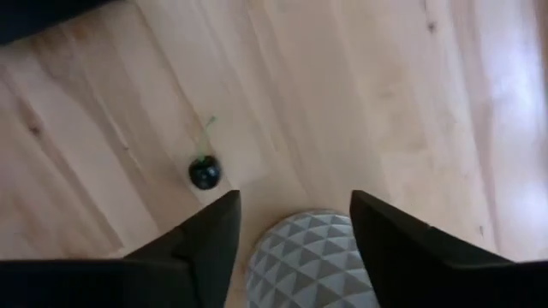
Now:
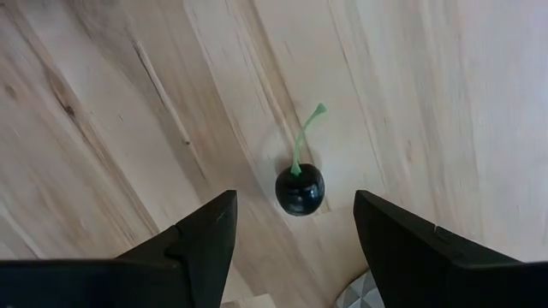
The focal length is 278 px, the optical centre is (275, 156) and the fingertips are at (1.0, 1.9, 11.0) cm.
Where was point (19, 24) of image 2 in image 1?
[0, 72]
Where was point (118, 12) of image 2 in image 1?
[76, 63]
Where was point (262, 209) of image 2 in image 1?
[181, 189]
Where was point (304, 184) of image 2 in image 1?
[206, 166]
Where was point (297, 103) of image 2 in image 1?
[200, 115]
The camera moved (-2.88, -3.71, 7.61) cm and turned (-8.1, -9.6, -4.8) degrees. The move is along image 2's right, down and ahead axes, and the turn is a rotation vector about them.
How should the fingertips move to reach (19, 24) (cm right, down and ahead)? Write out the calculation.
Match in image 1: (0, 72)
Lens distortion: small
With the camera's turn undone = (0, 72) rotated by (8.1, 9.6, 4.8) degrees = (76, 22)
Parallax in x = 76 - 19 = 57 px
Pixels from centre = 76 - 275 = -199 px
Depth = (focal length * move right - pixels from centre * move ahead) / parallax = (278 * (-2.88) - (-199) * 7.61) / 57 = (-800.64 - (-1514.39)) / 57 = 713.75 / 57 = 12.5 cm
Right of the camera ≈ -11.7 cm
Down from the camera ≈ -6.0 cm
From the fingertips = (right, down, depth) - fingertips = (-11.7, -6.0, 12.5) - (1.0, 1.9, 11.0) = (-12.7, -7.9, 1.5) cm
Would closing now pinch that exact spot? no
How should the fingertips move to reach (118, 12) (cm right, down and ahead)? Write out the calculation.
Match in image 1: (76, 63)
Lens distortion: small, but the parallax is too slight for a reliable depth
Estimated depth ≈ 12.0 cm
Right of the camera = (x - centre x) * depth / focal length = (118 - 275) * 12.0 / 278 = -6.8 cm
Down from the camera = (y - centre y) * depth / focal length = (12 - 156) * 12.0 / 278 = -6.2 cm
From the fingertips = (right, down, depth) - fingertips = (-6.8, -6.2, 12.0) - (1.0, 1.9, 11.0) = (-7.8, -8.1, 1.0) cm
Would closing now pinch that exact spot? no
